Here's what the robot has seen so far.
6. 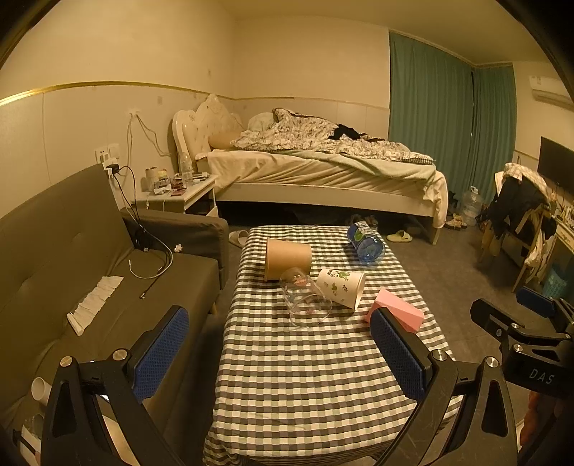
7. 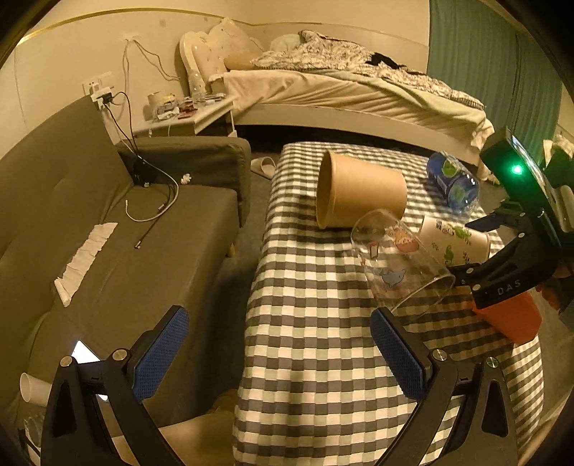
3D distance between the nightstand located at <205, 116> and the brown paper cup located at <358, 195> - 90.9 centimetres
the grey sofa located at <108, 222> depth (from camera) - 58.0 centimetres
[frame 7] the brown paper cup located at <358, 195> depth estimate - 19.7 centimetres
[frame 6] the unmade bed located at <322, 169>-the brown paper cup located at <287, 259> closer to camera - the brown paper cup
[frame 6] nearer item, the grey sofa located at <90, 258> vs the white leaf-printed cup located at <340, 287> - the white leaf-printed cup
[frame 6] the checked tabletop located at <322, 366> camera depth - 29.2 centimetres
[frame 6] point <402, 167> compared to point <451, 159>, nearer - point <402, 167>
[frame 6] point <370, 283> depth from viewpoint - 45.2 centimetres
